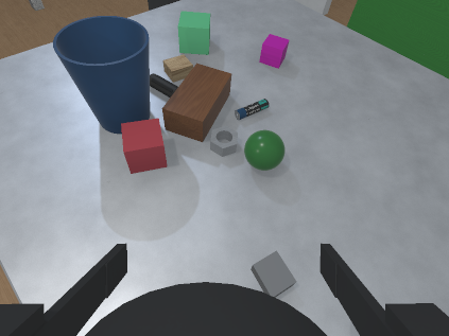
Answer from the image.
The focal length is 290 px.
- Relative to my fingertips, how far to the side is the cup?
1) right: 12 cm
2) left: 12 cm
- 2) left: 12 cm
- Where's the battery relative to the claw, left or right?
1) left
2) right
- 2) right
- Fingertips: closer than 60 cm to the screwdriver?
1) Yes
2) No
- 1) Yes
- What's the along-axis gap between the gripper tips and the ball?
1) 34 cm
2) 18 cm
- 2) 18 cm
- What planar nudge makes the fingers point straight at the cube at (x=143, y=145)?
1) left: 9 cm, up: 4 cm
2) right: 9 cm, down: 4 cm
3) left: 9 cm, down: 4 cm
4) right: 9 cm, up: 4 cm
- 1) left: 9 cm, up: 4 cm
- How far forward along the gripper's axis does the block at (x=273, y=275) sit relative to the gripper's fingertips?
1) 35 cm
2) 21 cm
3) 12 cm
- 3) 12 cm
